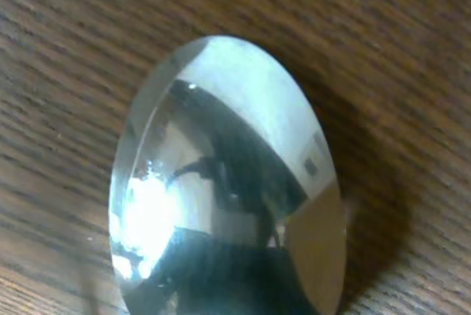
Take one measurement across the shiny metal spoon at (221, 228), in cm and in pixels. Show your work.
Real size: about 4.3 cm
Edge pixels: (110, 228), (344, 228)
Apparent size = 344 - 110 = 234 px
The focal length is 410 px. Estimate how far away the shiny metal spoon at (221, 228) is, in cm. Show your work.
Distance = focal length * real size / apparent size = 410 * 4.3 / 234 = 7.5 cm
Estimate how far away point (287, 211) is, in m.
0.070
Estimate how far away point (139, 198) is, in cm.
7.2
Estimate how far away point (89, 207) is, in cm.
8.4
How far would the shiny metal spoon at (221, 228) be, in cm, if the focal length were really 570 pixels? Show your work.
Distance = focal length * real size / apparent size = 570 * 4.3 / 234 = 10.5 cm
